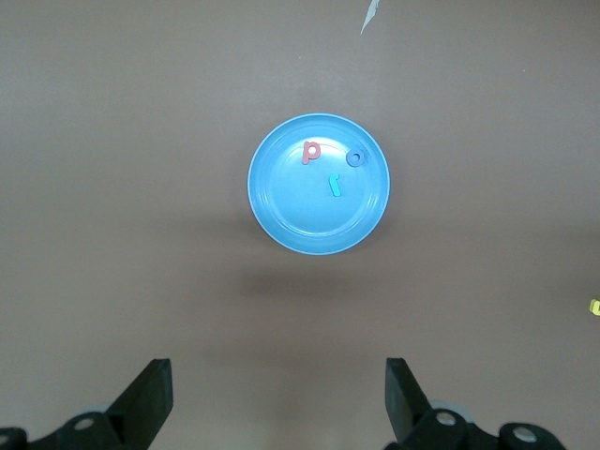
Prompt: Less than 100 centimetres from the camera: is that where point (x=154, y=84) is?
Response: yes

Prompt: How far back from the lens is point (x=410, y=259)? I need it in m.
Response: 0.555 metres

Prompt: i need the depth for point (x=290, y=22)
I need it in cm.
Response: 48.9 centimetres

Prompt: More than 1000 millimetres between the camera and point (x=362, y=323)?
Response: no

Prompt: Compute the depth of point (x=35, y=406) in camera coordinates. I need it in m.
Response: 0.615 metres

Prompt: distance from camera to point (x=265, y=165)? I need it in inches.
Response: 20.3 inches

